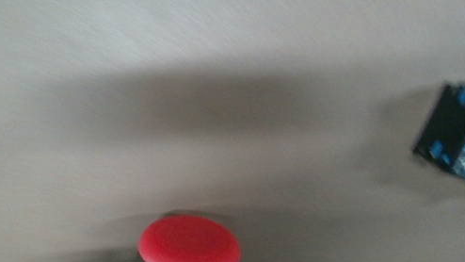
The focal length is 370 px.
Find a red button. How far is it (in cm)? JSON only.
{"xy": [188, 249], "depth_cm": 13.8}
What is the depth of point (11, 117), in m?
0.152
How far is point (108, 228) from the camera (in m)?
0.164
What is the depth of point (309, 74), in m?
0.150
